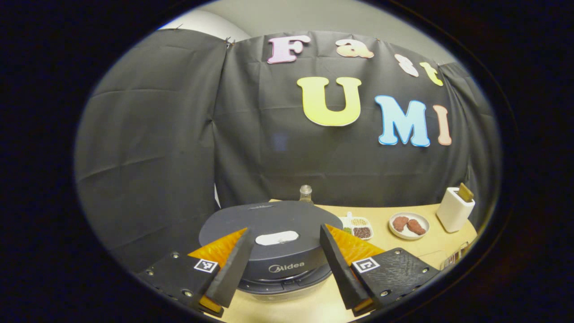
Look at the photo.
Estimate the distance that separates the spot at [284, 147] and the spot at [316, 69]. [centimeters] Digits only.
55.9

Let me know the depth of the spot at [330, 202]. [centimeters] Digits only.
69.3

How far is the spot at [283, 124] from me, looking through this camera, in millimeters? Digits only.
713

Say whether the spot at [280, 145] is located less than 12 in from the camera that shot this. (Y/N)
N

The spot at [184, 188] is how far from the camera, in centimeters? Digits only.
62.7

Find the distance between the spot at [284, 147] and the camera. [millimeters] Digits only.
727

